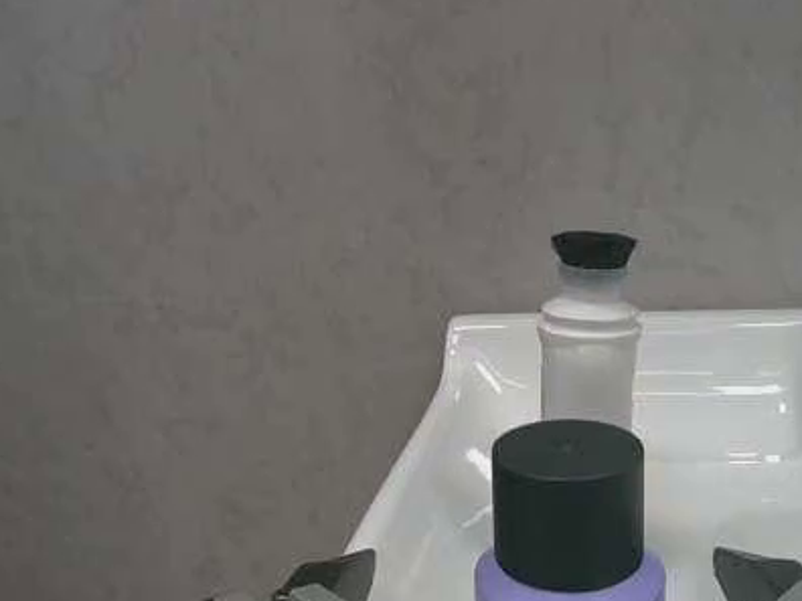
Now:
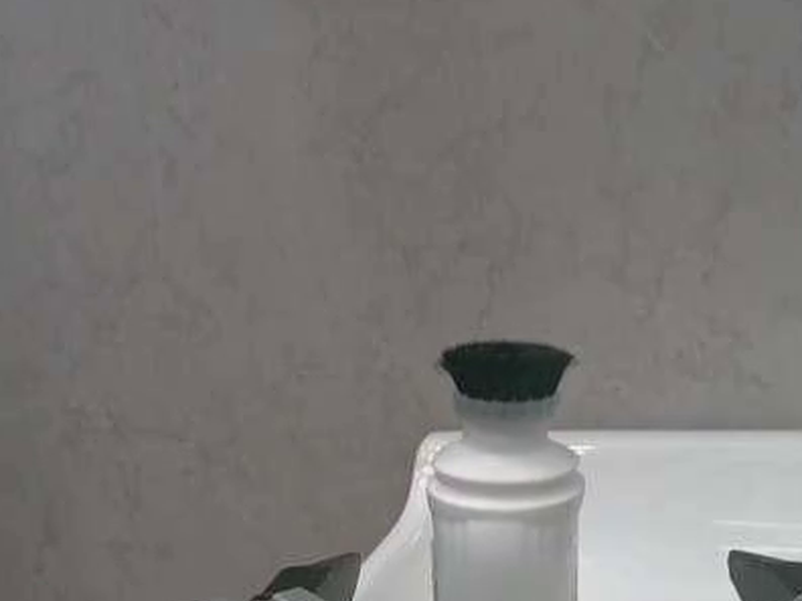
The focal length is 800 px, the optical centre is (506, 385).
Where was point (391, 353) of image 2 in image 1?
[418, 250]
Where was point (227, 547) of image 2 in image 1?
[269, 418]
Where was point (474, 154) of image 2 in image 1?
[493, 85]
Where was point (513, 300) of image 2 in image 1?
[522, 206]
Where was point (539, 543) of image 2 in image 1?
[622, 360]
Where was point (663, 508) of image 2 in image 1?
[644, 369]
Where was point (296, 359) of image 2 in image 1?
[334, 256]
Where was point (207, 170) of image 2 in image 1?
[255, 91]
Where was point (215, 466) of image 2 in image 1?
[259, 349]
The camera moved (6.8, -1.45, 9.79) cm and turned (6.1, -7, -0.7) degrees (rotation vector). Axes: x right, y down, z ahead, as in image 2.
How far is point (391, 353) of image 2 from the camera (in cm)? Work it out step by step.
Same point in image 1: (418, 250)
Lens distortion: small
Corrected for the turn = (418, 250) rotated by (-6.1, 7, 0.7) degrees = (518, 337)
Disparity in x = 518 - 391 = 127 px
Pixels from centre = 518 - 506 = 12 px
Depth = (focal length * move right - pixels from centre * move ahead) / disparity = (800 * 6.8 - 12 * 9.79) / 127 = (5440 - 117.48) / 127 = 5322.52 / 127 = 41.9 cm
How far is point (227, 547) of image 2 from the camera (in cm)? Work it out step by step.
Same point in image 1: (269, 418)
Lens distortion: small
Corrected for the turn = (269, 418) rotated by (-6.1, 7, 0.7) degrees = (370, 500)
Disparity in x = 370 - 227 = 143 px
Pixels from centre = 370 - 506 = -136 px
Depth = (focal length * move right - pixels from centre * move ahead) / disparity = (800 * 6.8 - (-136) * 9.79) / 143 = (5440 - (-1331.44)) / 143 = 6771.44 / 143 = 47.4 cm
